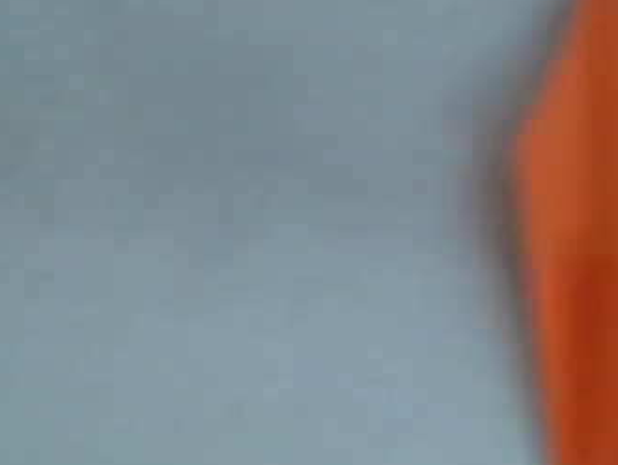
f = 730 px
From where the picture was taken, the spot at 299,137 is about 254mm away.
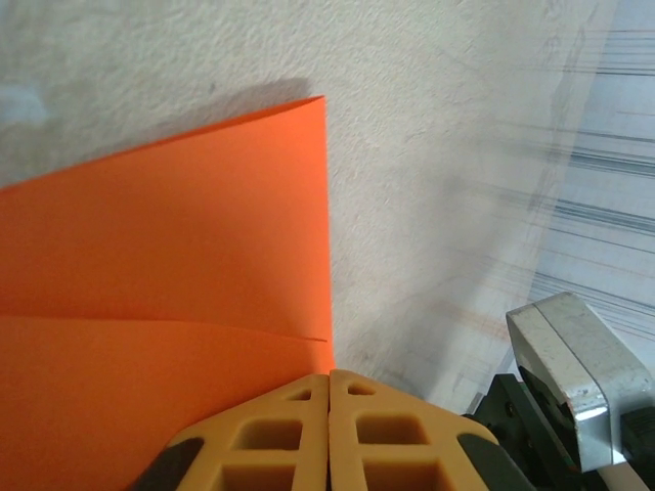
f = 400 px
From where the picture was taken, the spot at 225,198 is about 62mm away.
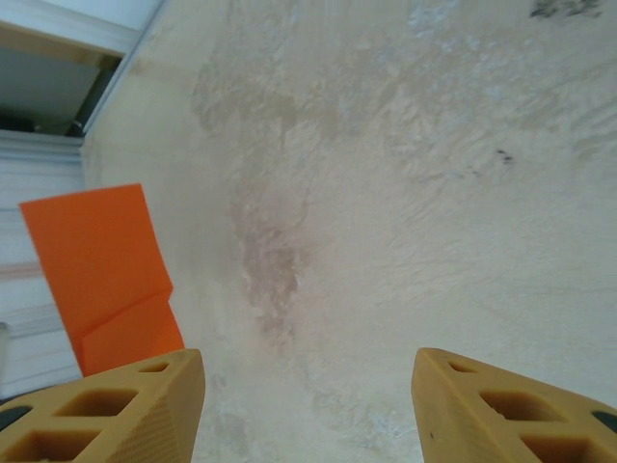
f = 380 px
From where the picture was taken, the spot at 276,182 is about 332mm away.
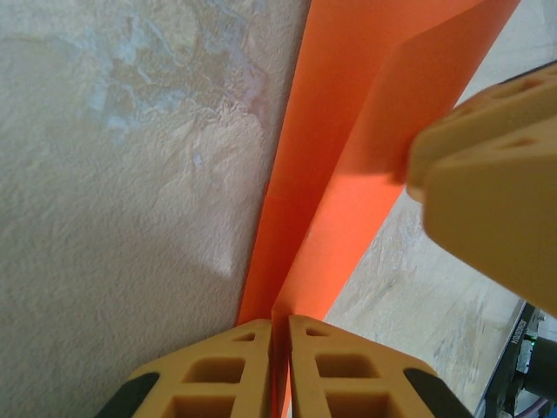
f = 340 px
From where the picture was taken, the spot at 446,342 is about 216mm away.
